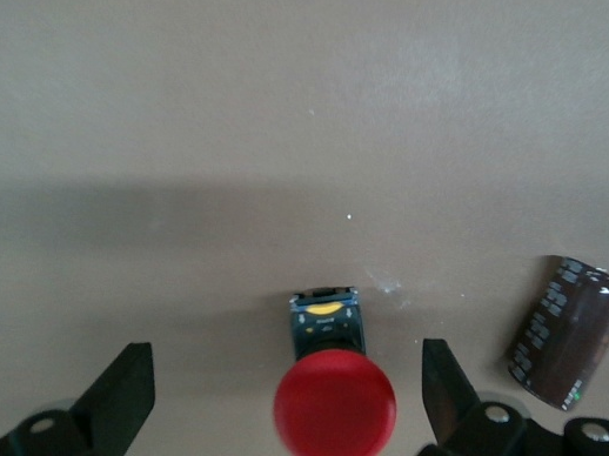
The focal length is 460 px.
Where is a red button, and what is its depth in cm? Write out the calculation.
Pixel: (334, 408)
Opposite edges: (275, 402), (394, 402)
Apparent size = 394 - 275 = 119 px
True size ≈ 3.6 cm
Distance = focal length × true size / apparent size = 460 × 3.6 / 119 = 13.9 cm
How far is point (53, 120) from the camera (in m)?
0.203
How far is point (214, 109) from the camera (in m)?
0.204
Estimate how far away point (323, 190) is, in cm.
20.8
